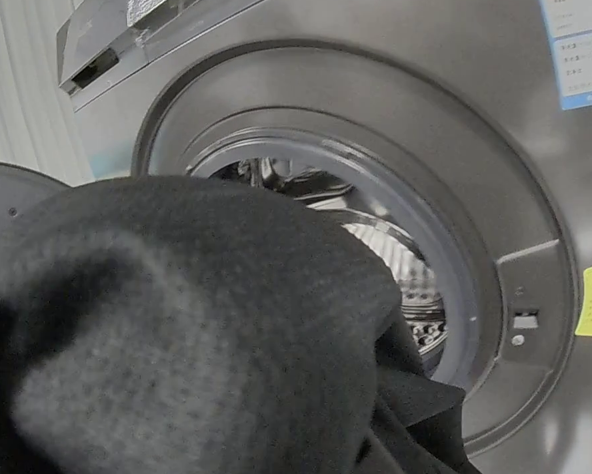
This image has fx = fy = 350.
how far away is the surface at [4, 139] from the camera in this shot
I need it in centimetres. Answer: Its depth is about 183.6 cm.
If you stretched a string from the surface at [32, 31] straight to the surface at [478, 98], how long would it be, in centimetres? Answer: roughly 179.2 cm
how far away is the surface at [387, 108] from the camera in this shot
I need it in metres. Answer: 0.211 m or so.
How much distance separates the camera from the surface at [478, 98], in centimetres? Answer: Roughly 17.7 cm.
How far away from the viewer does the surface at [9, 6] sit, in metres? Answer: 1.153 m, roughly.
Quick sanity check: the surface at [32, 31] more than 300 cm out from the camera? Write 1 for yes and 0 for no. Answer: 0
